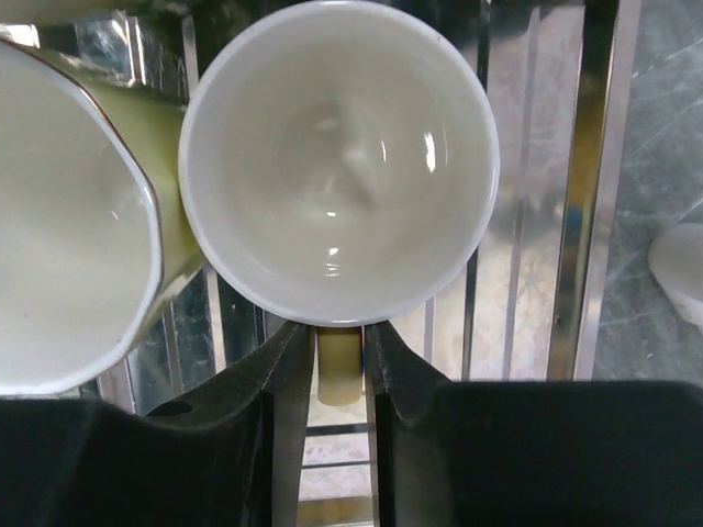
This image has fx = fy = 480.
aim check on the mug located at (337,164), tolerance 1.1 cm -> No
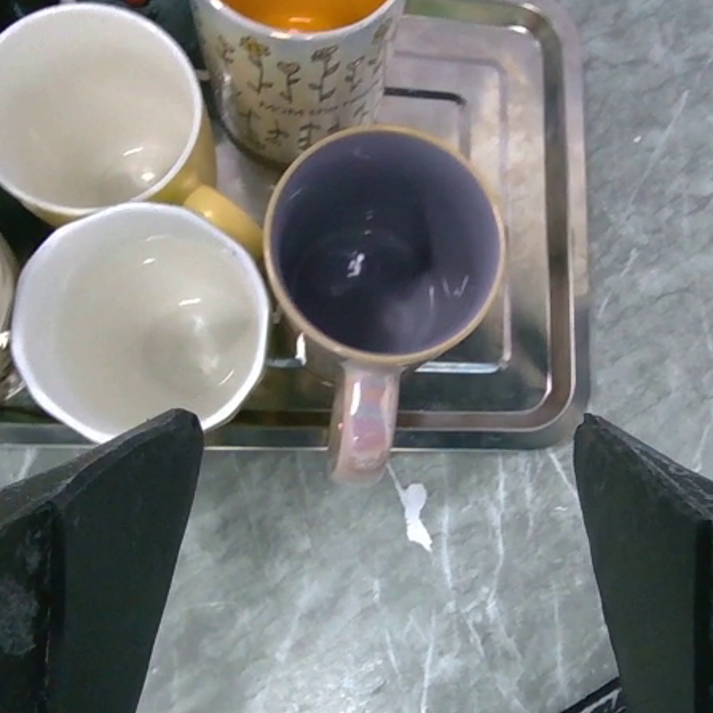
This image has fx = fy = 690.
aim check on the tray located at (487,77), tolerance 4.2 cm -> No
